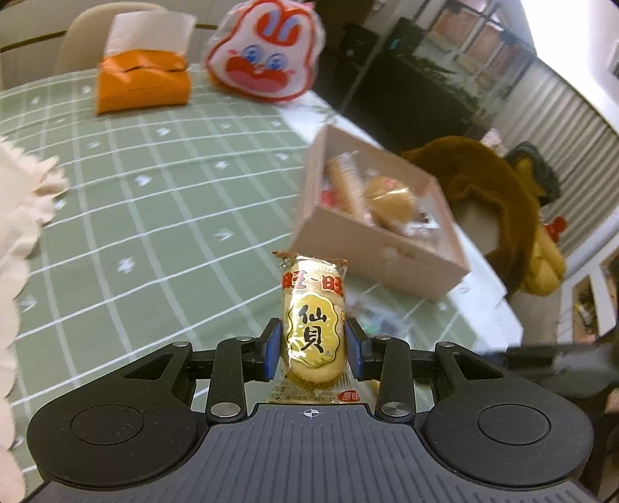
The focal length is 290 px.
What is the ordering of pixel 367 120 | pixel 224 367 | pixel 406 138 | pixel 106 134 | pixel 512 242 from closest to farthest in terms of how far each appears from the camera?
pixel 224 367 < pixel 106 134 < pixel 512 242 < pixel 406 138 < pixel 367 120

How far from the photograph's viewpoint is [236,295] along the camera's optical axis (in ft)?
0.802

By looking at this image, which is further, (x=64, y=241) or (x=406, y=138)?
(x=406, y=138)

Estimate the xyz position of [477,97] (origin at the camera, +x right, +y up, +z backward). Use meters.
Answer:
(1.227, 1.165, -1.625)

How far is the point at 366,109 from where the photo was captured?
219.4 cm

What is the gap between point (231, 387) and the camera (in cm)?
6.9

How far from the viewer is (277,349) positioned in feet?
0.407

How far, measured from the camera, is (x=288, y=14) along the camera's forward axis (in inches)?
15.02

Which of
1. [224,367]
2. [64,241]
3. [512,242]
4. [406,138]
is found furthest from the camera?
[406,138]

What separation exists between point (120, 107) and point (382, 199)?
1.291 ft

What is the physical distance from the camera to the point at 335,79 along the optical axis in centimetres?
214.1

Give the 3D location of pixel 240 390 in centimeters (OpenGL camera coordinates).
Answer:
(-1.8, -3.5, -6.9)

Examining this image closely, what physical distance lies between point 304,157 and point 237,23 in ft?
0.962

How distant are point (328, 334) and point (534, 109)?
16.638 ft

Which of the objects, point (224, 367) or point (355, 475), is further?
point (224, 367)

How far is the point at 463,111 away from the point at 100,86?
205.4 centimetres

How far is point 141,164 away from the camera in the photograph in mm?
285

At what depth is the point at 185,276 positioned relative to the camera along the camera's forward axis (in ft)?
0.766

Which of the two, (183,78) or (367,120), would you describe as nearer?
(183,78)

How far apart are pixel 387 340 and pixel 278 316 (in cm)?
15.8

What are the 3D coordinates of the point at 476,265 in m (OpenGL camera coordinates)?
(0.291, -0.016, -0.449)

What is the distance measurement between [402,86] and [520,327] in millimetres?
2068

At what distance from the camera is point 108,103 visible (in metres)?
0.299
